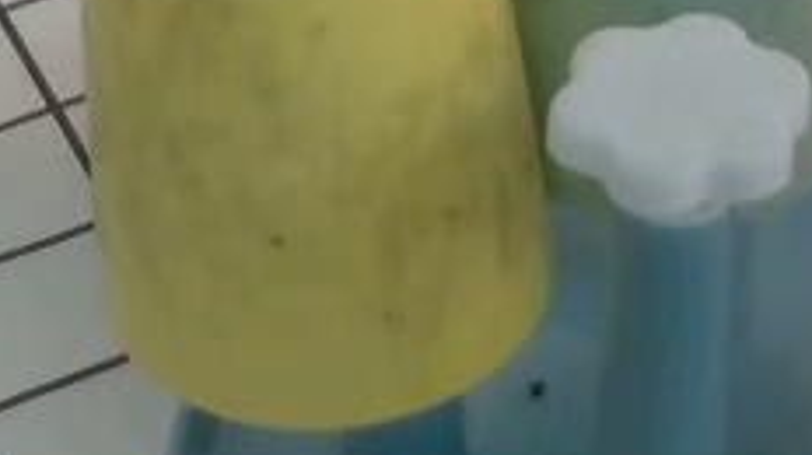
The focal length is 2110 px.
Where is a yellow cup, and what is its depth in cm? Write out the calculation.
Location: (313, 124)
Endpoints: (92, 109), (520, 61)
Size in the image = sqrt((520 - 92)^2 + (109 - 61)^2) = 431 px
Physical size: about 6.6 cm
Distance from the camera = focal length * physical size / size in the image = 2110 * 6.6 / 431 = 32.3 cm
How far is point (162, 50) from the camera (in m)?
0.302
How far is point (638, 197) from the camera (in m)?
0.266
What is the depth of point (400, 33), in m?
0.299
